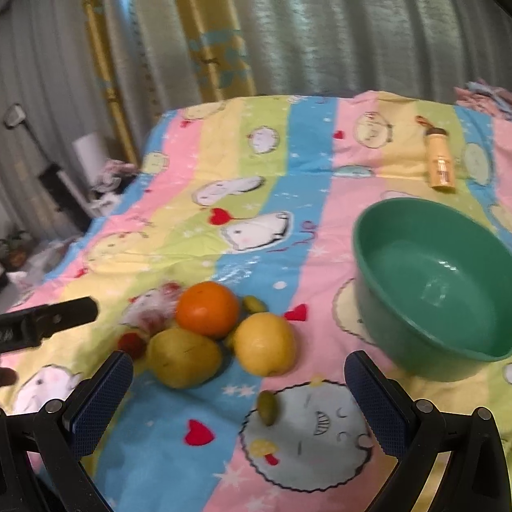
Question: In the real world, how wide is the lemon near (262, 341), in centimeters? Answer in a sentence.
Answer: The width across the lemon near (262, 341) works out to 5.3 cm.

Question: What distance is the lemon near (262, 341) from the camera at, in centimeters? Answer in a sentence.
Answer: The depth of the lemon near (262, 341) is 20.0 cm.

